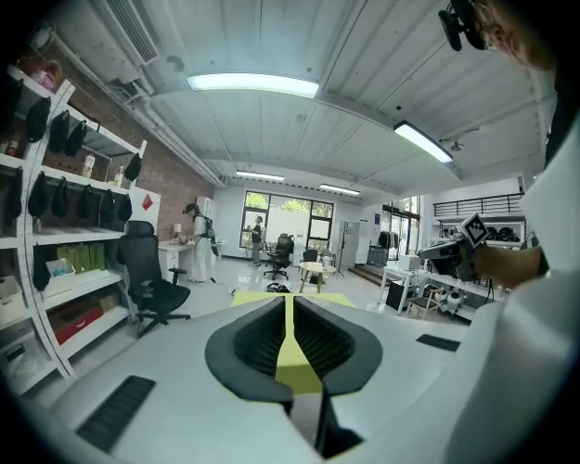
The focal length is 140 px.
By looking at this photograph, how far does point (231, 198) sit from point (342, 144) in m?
3.822

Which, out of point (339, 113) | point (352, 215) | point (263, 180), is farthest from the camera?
point (352, 215)

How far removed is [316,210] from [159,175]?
15.168 ft

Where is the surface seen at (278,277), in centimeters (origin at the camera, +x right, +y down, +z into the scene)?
(-28.2, 115.8, 348.1)

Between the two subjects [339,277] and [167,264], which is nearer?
[167,264]

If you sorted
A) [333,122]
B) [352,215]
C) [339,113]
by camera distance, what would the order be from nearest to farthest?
[339,113]
[333,122]
[352,215]

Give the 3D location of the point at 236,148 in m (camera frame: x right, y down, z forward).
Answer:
(-1.133, -1.790, 2.580)

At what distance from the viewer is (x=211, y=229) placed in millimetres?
2424

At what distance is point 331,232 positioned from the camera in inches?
201.22

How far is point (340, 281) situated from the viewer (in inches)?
144.31

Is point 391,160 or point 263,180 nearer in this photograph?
point 391,160

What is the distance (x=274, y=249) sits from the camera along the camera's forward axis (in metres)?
4.840

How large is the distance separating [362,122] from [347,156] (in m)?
0.974

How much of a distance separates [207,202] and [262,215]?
1901mm

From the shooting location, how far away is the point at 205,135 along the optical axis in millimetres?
2086

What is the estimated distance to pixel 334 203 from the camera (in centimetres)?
508.2

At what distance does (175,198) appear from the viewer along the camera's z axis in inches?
94.46

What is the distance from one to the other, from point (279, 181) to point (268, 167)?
3.430 ft

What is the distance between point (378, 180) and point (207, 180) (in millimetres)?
4930

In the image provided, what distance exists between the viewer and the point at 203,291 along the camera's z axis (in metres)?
2.055

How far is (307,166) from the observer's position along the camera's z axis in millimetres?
3057

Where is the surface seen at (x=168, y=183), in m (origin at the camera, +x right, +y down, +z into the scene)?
(-2.323, -0.935, 2.066)

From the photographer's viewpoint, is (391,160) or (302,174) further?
(302,174)
